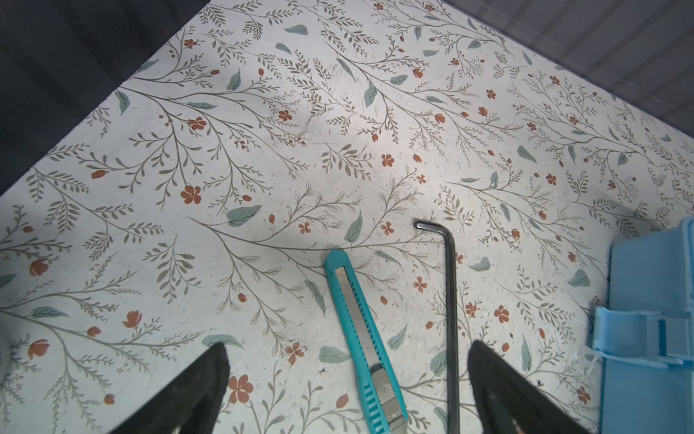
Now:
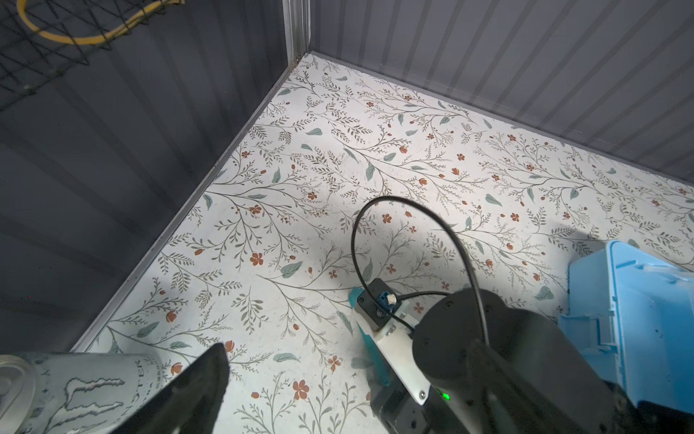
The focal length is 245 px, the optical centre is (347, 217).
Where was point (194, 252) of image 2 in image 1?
[91, 173]
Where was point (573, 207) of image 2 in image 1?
[620, 175]
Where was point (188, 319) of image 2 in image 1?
[68, 274]
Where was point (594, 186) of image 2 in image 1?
[646, 153]
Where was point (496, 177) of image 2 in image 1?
[532, 126]
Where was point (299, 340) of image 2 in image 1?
[245, 318]
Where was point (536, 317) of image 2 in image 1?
moved
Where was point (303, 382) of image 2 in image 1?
[244, 378]
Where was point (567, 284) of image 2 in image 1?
[608, 270]
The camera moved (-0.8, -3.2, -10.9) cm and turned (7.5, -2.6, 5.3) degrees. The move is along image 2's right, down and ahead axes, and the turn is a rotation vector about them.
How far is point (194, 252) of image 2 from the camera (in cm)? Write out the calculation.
Match in image 1: (91, 173)
Lens distortion: small
Corrected for the turn = (91, 173) rotated by (-7.5, 2.6, -5.3) degrees = (114, 229)
Disparity in x = 114 - 194 = -80 px
Pixels from centre = 114 - 347 = -233 px
Depth = (focal length × move right - pixels from centre × move ahead) / disparity = (245 × (-0.8) - (-233) × (-10.9)) / (-80) = (-196 - 2539.7) / (-80) = -2735.7 / (-80) = 34.2 cm
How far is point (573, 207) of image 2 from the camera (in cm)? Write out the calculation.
Match in image 1: (620, 175)
Lens distortion: small
Corrected for the turn = (620, 175) rotated by (-7.5, 2.6, -5.3) degrees = (636, 180)
Disparity in x = 636 - 573 = 63 px
Pixels from centre = 636 - 347 = 289 px
Depth = (focal length × move right - pixels from centre × move ahead) / disparity = (245 × (-0.8) - 289 × (-10.9)) / 63 = (-196 - (-3150.1)) / 63 = 2954.1 / 63 = 46.9 cm
